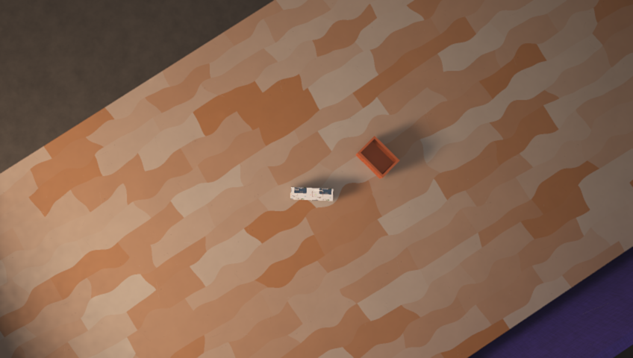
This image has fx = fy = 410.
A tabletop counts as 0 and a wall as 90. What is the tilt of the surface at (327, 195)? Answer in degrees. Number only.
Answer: 0
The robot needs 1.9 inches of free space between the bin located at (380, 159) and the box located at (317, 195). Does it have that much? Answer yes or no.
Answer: yes
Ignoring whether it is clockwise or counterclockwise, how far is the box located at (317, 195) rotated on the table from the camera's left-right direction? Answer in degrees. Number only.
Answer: 2
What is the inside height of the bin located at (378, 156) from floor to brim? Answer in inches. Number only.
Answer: 1.4
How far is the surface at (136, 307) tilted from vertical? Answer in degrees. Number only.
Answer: 90
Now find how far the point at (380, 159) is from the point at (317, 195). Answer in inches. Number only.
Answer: 6.2
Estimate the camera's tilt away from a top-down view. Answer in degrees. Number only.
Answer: 3
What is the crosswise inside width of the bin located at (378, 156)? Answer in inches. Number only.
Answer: 1.6
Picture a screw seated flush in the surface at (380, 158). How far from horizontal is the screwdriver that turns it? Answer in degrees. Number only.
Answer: 90
